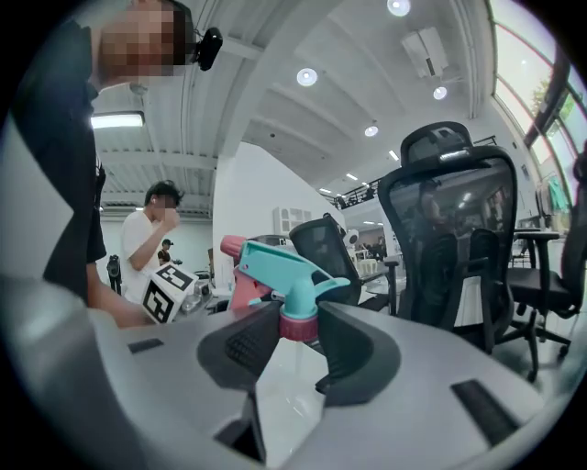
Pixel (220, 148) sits 1.82 m from the camera.
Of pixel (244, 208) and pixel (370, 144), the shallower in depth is pixel (244, 208).
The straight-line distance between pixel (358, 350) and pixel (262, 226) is 2.89 m.
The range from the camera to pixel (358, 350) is 0.06 m.
